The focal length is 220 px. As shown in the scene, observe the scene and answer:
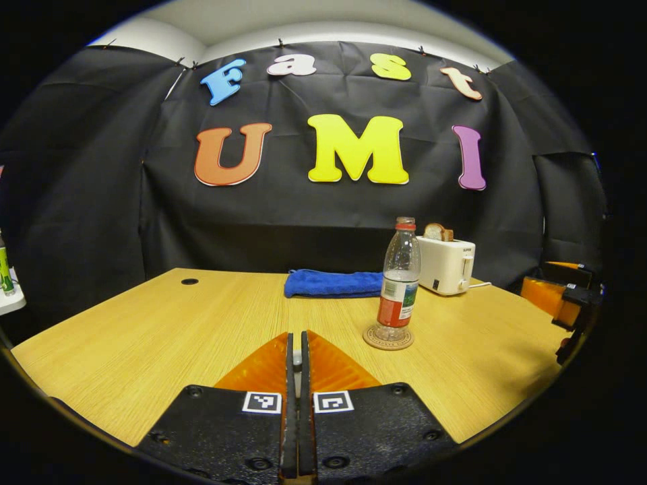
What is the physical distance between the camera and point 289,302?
47.6cm

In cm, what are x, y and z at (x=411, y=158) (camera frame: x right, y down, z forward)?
(31.6, -33.1, 66.0)

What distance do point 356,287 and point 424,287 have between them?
0.23m

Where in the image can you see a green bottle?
[2,259]

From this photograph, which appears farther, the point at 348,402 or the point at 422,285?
the point at 422,285

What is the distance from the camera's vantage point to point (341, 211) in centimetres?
68.5

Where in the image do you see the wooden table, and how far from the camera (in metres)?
[153,343], 0.220 metres

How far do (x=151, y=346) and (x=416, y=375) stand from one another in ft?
1.26

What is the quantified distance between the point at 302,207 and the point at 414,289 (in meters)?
0.48

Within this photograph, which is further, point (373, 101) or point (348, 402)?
point (373, 101)

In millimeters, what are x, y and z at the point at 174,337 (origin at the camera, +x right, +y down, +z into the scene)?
(-237, 177, 256)

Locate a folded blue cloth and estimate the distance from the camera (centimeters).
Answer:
(331, 283), 55.0 centimeters

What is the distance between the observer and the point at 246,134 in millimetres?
684

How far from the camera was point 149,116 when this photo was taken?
0.58 meters

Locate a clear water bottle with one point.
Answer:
(397, 283)

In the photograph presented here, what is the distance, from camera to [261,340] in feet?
0.99

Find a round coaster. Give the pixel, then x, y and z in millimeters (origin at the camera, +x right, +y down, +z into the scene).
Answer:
(387,338), at (110, 176, 310)

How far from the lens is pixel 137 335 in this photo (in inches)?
8.74

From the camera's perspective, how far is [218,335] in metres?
0.29

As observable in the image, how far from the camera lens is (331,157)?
67.4 cm

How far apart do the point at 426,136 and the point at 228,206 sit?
78.7 cm
